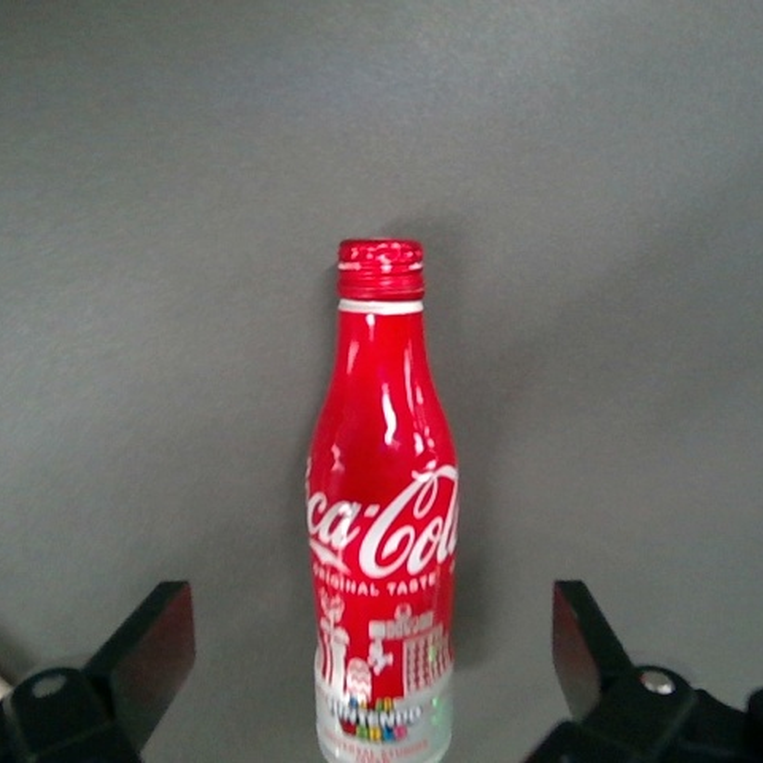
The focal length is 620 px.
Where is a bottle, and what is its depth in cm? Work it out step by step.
Position in the image: (382, 472)
Edge pixels: (307, 501), (457, 501)
Span in pixels = 457 − 307 = 150 px
Physical span ≈ 4.8 cm
Distance = focal length × physical span ÷ span in pixels = 620 × 4.8 ÷ 150 = 19.8 cm
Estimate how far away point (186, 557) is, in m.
0.24
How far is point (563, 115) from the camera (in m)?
0.21
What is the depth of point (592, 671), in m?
0.10
